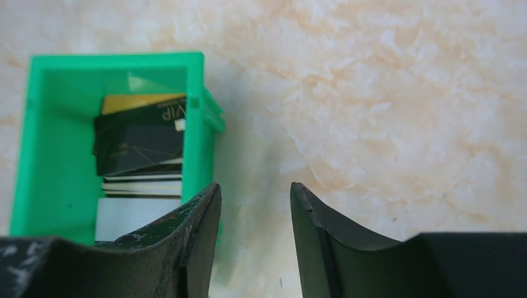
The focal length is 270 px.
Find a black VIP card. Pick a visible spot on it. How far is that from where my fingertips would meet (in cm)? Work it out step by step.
Where the fingertips would meet: at (256, 188), depth ≈ 14.9 cm
Black VIP card: at (138, 136), depth ≈ 21.8 cm
Ahead = object depth - fingertip depth = 21.8 - 14.9 = 6.9 cm
Right of the fingertips ≈ -9.8 cm
Down from the fingertips ≈ -3.2 cm
Distance = √(ahead² + right² + down²) = √(6.9² + (-9.8)² + (-3.2)²) = 12.4 cm
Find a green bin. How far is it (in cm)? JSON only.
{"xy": [57, 189], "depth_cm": 18.8}
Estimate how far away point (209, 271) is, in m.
0.115
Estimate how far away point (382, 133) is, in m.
0.236
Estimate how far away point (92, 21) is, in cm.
26.8
